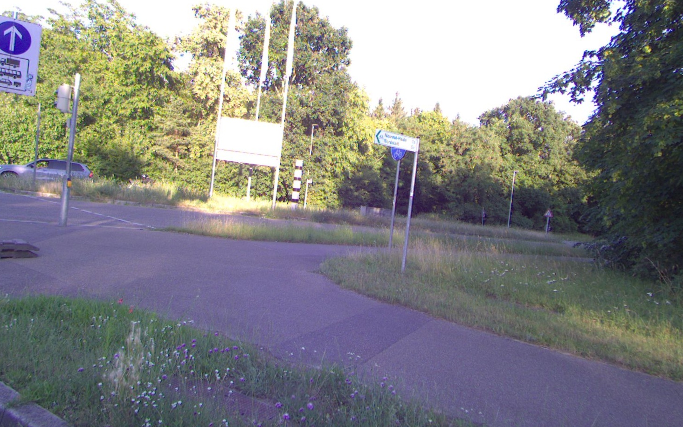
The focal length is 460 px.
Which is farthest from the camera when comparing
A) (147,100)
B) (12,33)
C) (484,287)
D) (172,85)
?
(172,85)

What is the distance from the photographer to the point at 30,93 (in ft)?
19.3

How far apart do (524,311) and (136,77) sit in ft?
163

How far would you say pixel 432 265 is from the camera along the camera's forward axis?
9332mm

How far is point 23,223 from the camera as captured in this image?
35.7ft

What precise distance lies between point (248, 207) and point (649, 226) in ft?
59.5

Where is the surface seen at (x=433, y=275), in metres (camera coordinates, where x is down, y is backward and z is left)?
(1.11, -8.59, -1.70)

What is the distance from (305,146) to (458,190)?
1093 inches

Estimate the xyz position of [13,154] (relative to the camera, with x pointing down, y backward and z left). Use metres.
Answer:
(-4.71, -37.64, 27.30)

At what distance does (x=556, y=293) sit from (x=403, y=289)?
9.49 feet

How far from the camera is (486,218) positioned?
70910mm

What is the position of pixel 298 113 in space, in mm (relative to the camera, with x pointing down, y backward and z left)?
(-9741, -46256, 4360)

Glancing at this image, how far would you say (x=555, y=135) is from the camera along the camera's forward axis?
70.9m

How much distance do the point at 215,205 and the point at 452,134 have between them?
51490 millimetres

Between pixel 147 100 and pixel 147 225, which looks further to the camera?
pixel 147 100

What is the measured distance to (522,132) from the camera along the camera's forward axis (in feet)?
231

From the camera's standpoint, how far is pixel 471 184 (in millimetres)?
63122

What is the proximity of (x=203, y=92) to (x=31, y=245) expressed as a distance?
38.0 metres

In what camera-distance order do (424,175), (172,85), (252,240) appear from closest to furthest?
(252,240) < (172,85) < (424,175)

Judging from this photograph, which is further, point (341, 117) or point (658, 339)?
point (341, 117)

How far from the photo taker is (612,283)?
1036cm

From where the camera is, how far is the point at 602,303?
826cm

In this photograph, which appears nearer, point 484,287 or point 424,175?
point 484,287
